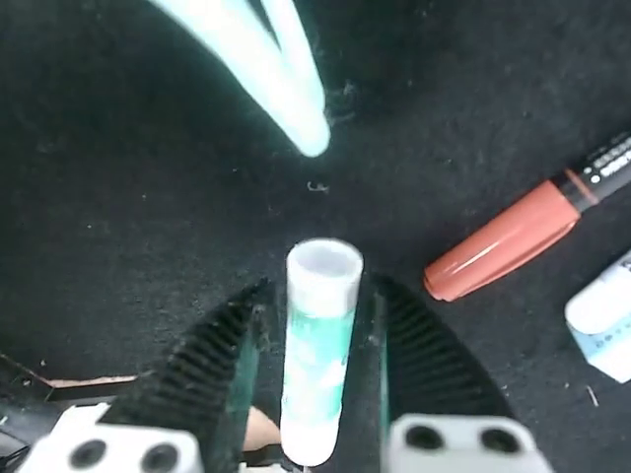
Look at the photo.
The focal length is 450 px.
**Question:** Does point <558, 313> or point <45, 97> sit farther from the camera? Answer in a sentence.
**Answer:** I'd go with point <558, 313>.

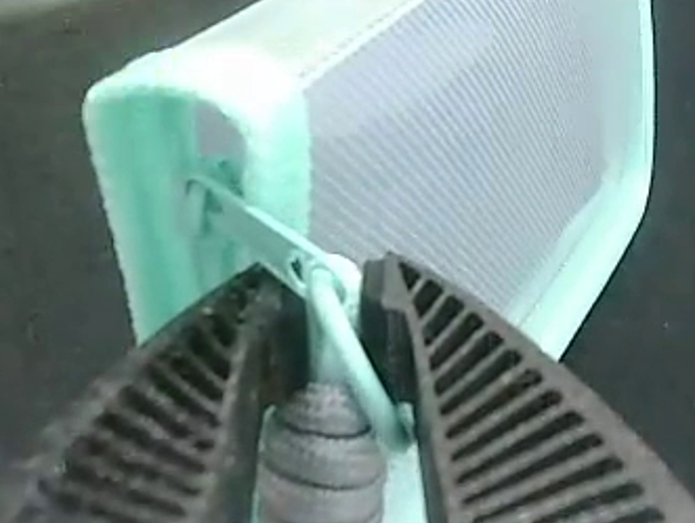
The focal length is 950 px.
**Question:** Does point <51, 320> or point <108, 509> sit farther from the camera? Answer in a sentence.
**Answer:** I'd go with point <51, 320>.

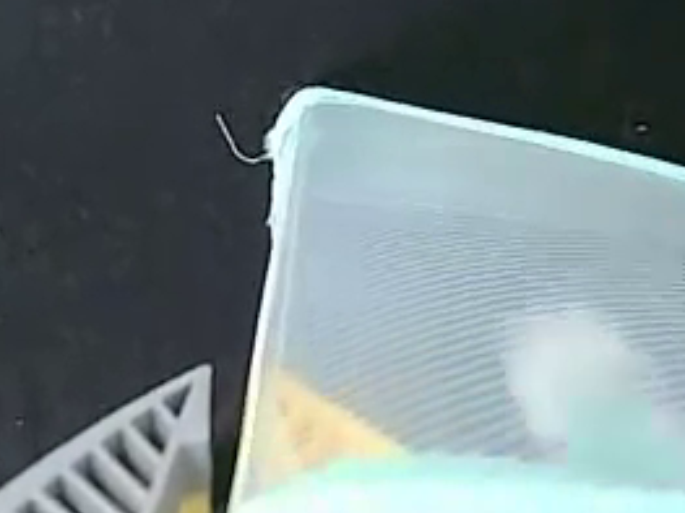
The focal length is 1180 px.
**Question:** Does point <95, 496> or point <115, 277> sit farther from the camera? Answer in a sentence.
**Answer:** I'd go with point <115, 277>.

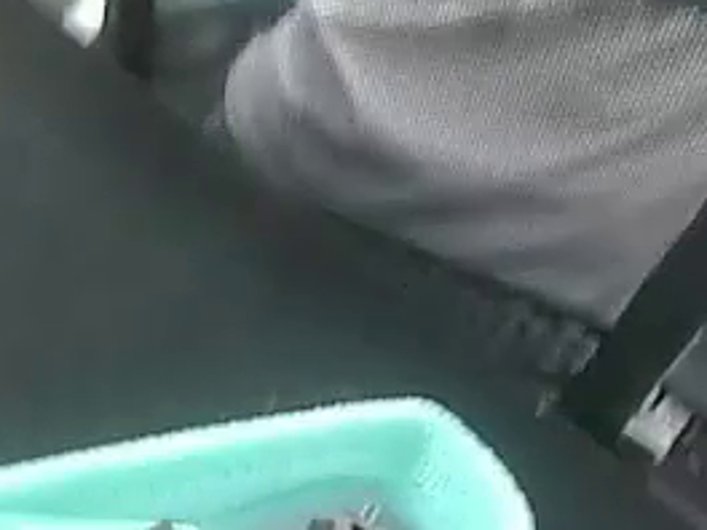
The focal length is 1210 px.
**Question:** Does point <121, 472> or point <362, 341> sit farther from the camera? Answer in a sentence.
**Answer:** I'd go with point <362, 341>.

